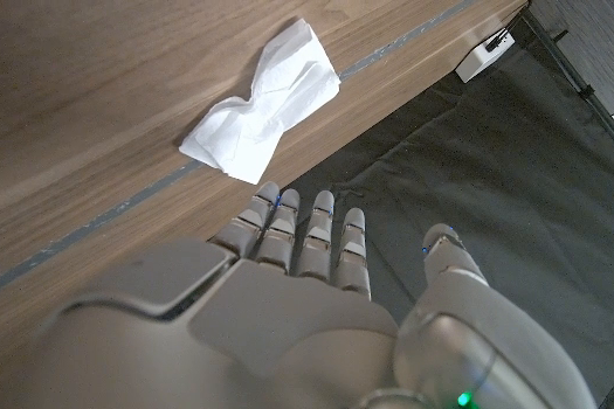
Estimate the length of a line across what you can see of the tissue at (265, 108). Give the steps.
Physical size ≈ 14.2 cm
Edges: (214, 167), (322, 46)
Apparent size = sqrt((322 - 214)^2 + (167 - 46)^2) = 162 px
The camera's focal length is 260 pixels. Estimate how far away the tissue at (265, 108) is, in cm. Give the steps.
Depth = focal length * physical size / apparent size = 260 * 14.2 / 162 = 22.8 cm
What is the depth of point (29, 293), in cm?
25.5
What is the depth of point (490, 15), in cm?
52.2
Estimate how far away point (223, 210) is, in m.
0.417
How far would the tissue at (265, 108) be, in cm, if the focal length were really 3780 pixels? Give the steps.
Depth = focal length * physical size / apparent size = 3780 * 14.2 / 162 = 331.3 cm
